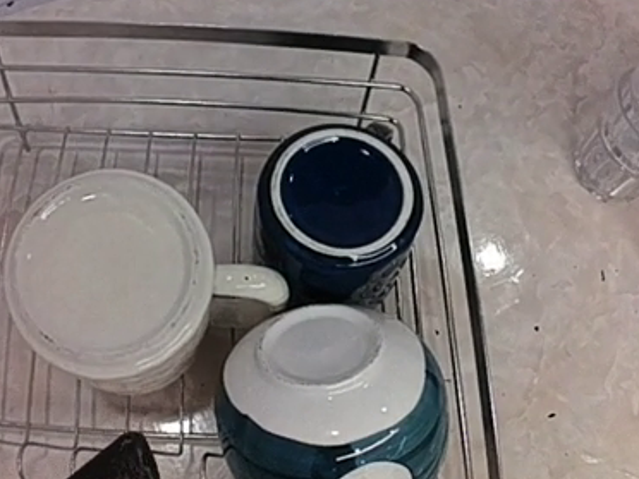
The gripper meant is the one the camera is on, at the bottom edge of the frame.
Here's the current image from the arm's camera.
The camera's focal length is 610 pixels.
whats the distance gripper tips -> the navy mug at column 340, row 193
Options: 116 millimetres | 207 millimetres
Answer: 207 millimetres
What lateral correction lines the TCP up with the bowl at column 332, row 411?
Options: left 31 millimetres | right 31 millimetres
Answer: left 31 millimetres
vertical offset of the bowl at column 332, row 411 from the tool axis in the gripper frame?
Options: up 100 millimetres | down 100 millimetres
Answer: down 100 millimetres
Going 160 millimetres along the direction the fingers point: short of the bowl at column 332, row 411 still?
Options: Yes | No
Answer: No
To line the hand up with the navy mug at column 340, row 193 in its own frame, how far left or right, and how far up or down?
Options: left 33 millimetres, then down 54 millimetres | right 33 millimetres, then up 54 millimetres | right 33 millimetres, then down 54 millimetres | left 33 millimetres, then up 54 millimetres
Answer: left 33 millimetres, then down 54 millimetres
